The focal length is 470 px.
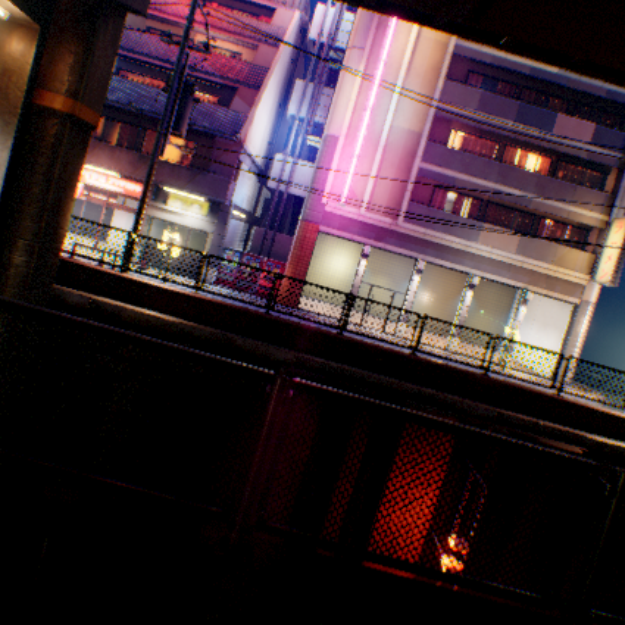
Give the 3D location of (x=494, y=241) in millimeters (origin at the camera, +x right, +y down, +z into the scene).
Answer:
(9336, -3698, 23633)

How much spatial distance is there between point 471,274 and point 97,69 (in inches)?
755

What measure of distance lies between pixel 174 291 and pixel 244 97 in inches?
573

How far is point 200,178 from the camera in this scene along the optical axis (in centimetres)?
2270

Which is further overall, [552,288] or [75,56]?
[552,288]

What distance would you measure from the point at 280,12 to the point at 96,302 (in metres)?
22.8

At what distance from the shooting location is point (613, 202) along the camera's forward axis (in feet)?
75.9

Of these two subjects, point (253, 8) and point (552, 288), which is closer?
point (552, 288)

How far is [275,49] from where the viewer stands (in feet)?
84.3

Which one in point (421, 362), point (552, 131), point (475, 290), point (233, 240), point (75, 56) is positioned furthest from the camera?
point (475, 290)

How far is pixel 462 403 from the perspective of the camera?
45.3 ft

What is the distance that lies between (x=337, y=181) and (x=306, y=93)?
26.2 ft

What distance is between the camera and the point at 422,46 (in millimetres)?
22486

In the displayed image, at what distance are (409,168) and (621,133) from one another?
10.8 m

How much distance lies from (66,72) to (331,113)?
1512cm

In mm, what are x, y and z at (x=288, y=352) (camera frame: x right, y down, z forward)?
(-663, 1075, 13680)

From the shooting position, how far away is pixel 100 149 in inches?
889

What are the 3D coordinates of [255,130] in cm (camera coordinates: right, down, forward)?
(-303, -979, 2439)

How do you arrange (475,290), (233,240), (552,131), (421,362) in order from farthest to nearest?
(475,290)
(233,240)
(552,131)
(421,362)

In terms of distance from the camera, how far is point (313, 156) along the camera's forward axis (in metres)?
33.3

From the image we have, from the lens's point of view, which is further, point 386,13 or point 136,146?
point 136,146

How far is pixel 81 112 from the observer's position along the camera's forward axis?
11.1 m

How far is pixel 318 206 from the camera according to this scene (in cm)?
2366
